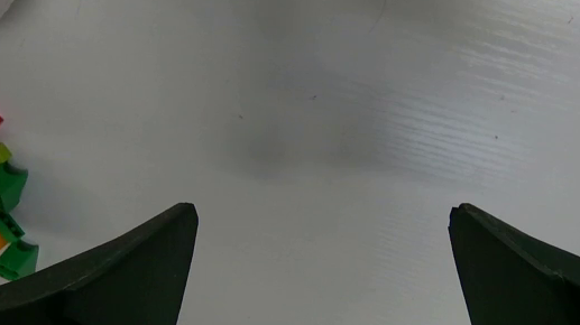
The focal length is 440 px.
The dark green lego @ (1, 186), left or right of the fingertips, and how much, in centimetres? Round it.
20 cm left

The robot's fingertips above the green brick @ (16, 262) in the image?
yes

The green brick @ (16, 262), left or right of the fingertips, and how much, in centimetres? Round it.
21 cm left

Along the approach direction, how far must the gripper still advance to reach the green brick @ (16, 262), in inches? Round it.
2 in

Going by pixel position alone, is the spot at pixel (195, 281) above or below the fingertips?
below

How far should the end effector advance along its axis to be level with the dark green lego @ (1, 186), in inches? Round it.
3 in

